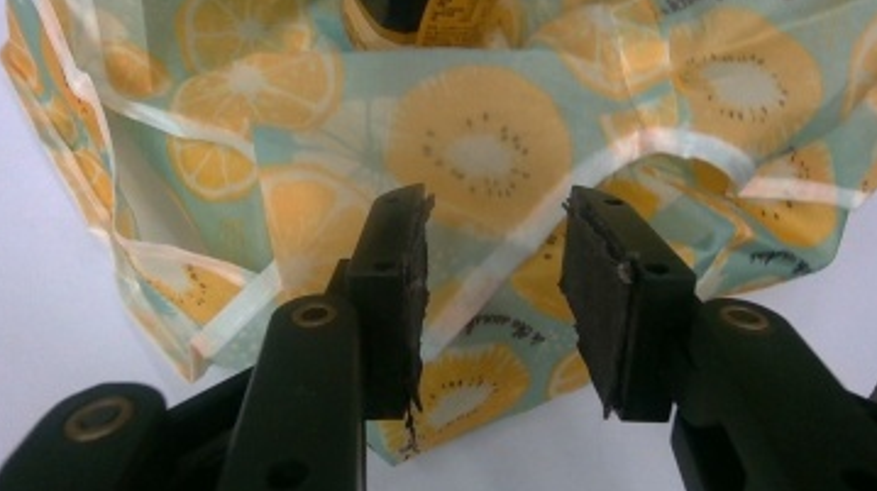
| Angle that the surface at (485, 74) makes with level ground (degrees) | 20 |
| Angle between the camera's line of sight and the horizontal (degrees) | 75 |
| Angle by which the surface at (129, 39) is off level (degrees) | 46 |
